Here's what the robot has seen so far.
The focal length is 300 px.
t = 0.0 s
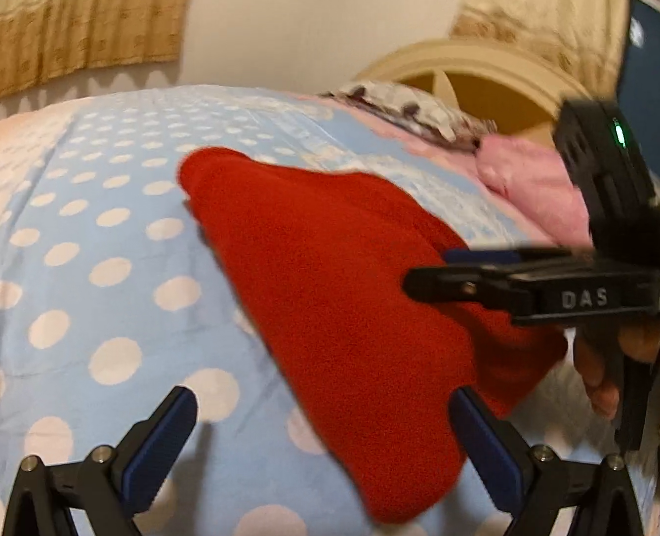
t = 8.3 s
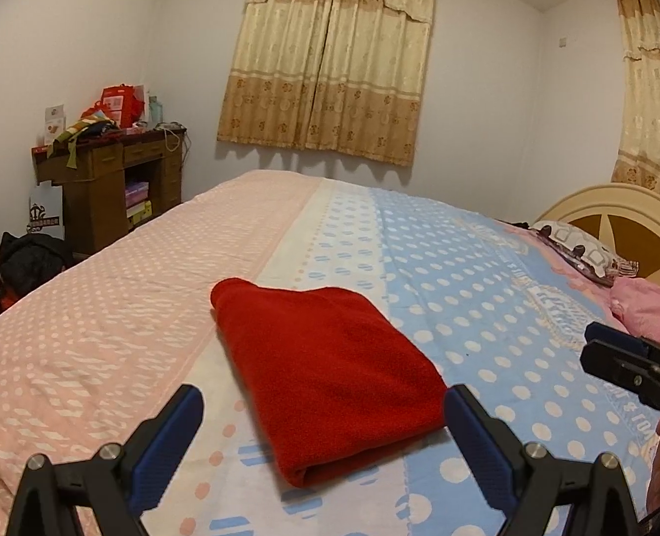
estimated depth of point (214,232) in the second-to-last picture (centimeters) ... 18.6
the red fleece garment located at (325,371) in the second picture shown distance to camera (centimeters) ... 24.1
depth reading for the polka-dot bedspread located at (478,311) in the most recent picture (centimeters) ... 51.4
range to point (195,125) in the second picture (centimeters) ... 217.0
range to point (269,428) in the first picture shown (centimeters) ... 12.1
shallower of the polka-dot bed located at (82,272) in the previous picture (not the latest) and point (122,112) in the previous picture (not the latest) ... polka-dot bed located at (82,272) in the previous picture (not the latest)
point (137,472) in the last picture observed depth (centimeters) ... 5.1
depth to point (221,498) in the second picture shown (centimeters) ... 15.9
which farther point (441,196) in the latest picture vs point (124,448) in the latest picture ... point (441,196) in the latest picture
